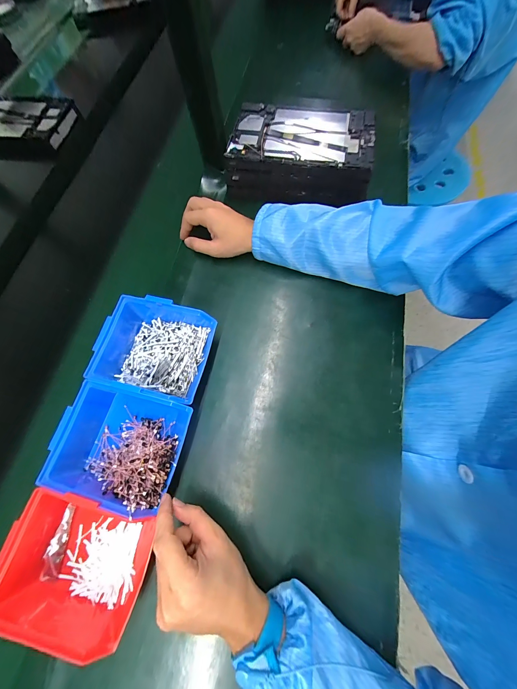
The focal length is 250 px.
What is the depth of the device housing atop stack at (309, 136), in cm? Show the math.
Edges: (232, 131), (375, 141)
Actual size: about 24.7 cm
Size in pixels = sqrt((375 - 232)^2 + (141 - 131)^2) = 143 px
Depth = focal length * actual size / size in pixels = 250 * 24.7 / 143 = 43.2 cm
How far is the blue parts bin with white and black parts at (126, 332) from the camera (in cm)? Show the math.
Edges: (99, 332), (206, 362)
Actual size: about 15.6 cm
Size in pixels = sqrt((206 - 99)^2 + (362 - 332)^2) = 111 px
Depth = focal length * actual size / size in pixels = 250 * 15.6 / 111 = 35.1 cm
